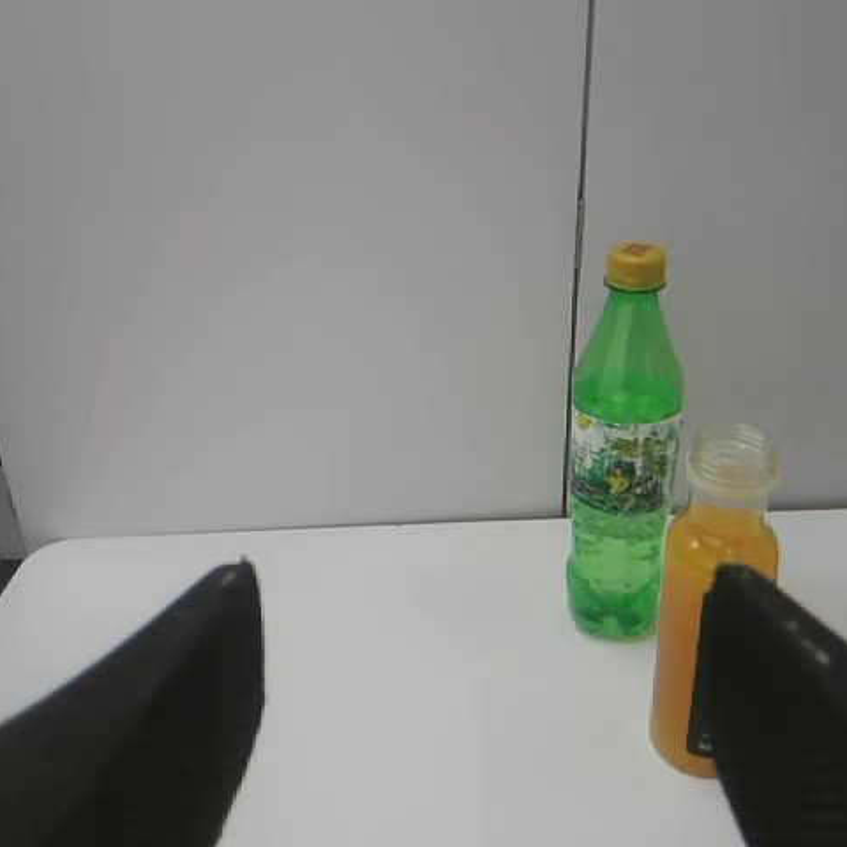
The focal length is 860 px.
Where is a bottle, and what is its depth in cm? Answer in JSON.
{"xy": [629, 392], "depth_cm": 45.0}
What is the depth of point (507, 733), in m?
0.469
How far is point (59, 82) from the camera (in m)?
0.496
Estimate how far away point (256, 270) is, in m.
0.552
